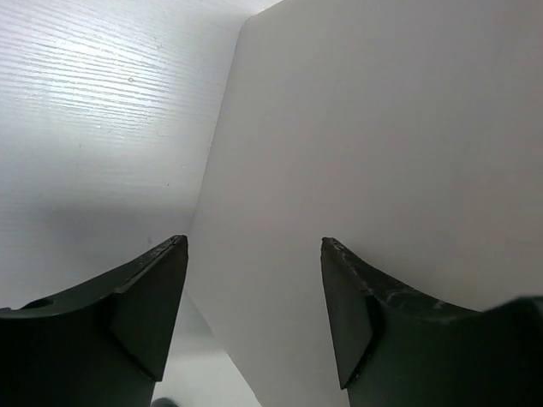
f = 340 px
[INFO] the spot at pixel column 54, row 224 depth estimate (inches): 10
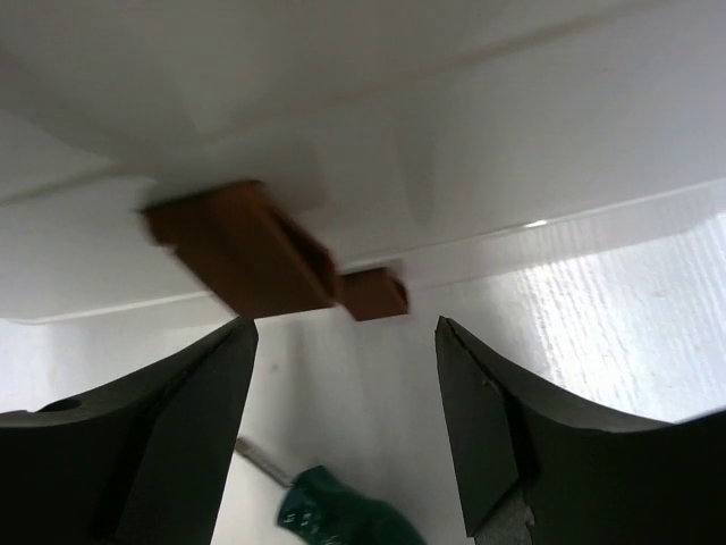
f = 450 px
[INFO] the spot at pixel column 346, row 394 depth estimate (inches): 8
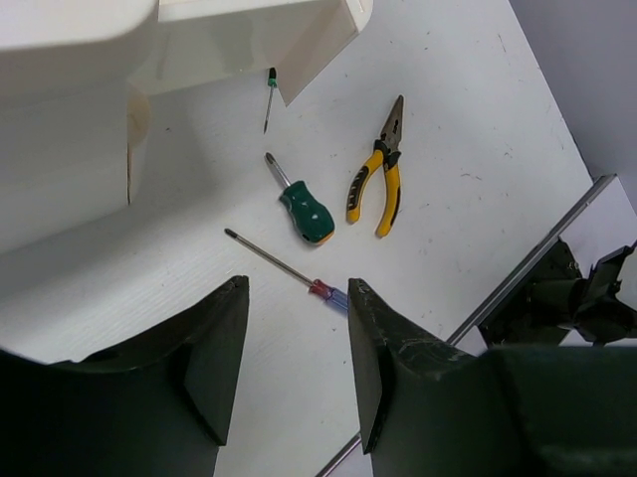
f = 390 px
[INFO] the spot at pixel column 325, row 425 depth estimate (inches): 15
